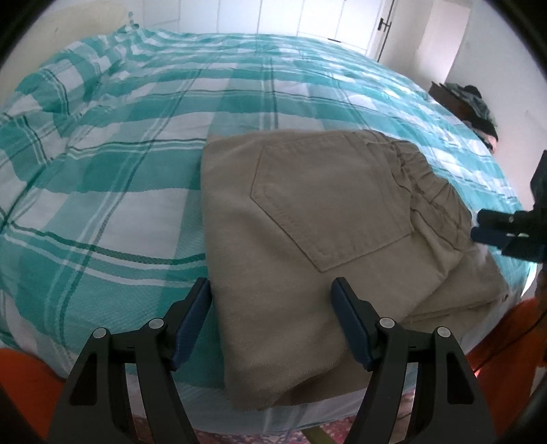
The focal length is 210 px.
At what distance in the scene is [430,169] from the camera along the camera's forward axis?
18.5cm

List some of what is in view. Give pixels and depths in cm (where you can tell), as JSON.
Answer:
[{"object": "teal-and-white checked bedspread", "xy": [120, 164], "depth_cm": 21.0}, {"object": "patterned rug", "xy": [279, 436]}]

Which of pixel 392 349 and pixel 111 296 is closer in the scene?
pixel 392 349

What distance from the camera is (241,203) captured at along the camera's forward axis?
0.139 m

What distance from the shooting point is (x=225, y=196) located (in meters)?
0.143

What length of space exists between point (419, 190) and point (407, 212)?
0.039 meters

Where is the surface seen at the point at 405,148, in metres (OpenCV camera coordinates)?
(0.158, -0.092, 0.200)

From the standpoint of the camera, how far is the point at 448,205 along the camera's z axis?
0.505 feet

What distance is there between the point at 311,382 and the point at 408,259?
0.110m

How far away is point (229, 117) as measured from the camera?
287mm

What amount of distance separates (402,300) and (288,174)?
124 millimetres

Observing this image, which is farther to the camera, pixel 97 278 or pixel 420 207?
pixel 420 207

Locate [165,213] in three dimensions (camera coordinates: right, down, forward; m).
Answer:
(-0.096, -0.012, 0.177)

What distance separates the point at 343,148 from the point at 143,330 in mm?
202

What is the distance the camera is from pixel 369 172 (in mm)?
170

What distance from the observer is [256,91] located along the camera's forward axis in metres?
0.348

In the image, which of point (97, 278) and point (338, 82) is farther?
point (338, 82)

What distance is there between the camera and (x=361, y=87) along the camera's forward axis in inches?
18.04
